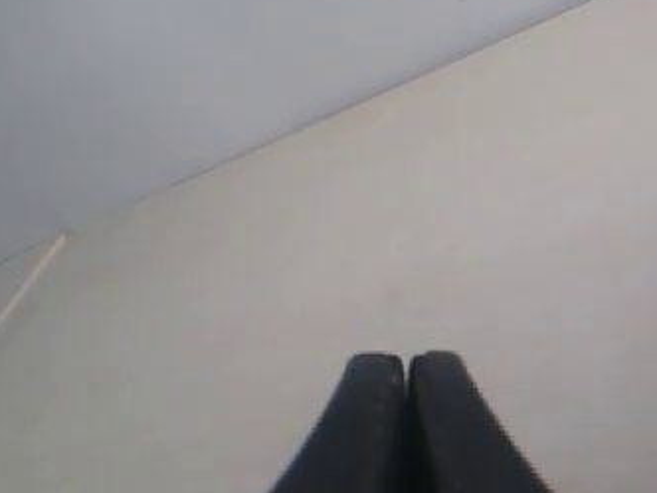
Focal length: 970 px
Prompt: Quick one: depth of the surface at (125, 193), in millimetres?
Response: 1050 millimetres

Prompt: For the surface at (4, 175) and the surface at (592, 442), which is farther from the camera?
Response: The surface at (4, 175)

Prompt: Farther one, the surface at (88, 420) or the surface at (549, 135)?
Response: The surface at (88, 420)

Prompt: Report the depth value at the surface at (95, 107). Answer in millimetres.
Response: 966 millimetres

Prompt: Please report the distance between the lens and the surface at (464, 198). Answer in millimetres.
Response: 623 millimetres

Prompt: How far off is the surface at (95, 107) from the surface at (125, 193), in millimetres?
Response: 116 millimetres

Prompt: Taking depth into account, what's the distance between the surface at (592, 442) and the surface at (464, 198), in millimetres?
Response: 239 millimetres

